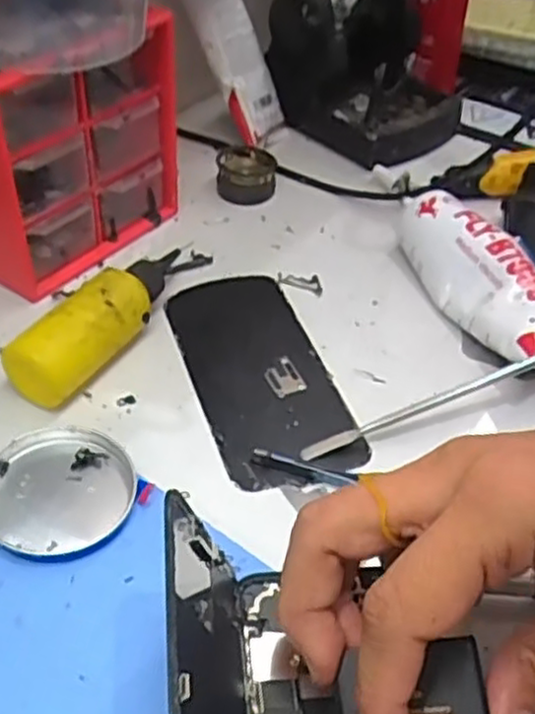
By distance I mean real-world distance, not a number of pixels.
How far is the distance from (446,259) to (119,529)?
9.34 inches

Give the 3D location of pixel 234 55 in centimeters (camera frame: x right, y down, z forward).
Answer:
(-2.4, -20.1, 51.4)

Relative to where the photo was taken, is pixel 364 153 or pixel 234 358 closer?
pixel 234 358

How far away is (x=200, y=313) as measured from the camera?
410mm

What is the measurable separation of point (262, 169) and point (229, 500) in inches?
10.58

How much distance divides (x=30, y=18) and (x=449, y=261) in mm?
251

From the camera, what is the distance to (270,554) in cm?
29.1

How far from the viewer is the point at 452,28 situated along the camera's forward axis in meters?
0.593

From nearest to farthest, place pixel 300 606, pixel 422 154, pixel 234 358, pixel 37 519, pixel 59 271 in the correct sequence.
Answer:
1. pixel 300 606
2. pixel 37 519
3. pixel 234 358
4. pixel 59 271
5. pixel 422 154

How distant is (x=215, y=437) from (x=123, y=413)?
4.7 centimetres

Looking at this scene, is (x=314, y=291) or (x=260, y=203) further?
(x=260, y=203)

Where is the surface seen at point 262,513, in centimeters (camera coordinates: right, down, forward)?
(-0.2, 6.7, 30.9)

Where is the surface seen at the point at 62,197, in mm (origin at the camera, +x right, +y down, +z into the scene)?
(-114, -88, 411)

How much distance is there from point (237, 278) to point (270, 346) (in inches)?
2.34

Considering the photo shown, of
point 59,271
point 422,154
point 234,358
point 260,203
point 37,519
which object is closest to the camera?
point 37,519

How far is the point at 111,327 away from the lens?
0.358 metres

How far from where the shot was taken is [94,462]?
314 mm

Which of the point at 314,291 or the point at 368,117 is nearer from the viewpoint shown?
the point at 314,291

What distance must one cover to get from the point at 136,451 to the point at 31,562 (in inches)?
2.90

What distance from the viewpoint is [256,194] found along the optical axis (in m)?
0.492

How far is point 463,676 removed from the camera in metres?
0.218

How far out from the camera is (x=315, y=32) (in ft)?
1.678

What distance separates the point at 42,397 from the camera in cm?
34.1
